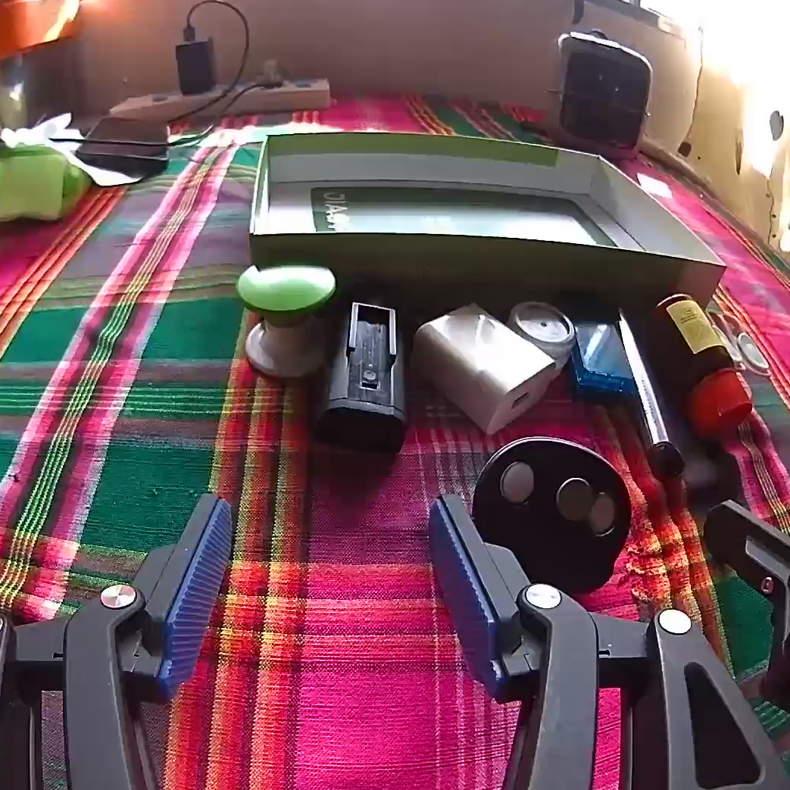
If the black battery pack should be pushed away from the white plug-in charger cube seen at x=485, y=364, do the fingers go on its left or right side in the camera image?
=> right
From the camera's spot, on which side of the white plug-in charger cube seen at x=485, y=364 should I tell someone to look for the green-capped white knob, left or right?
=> left
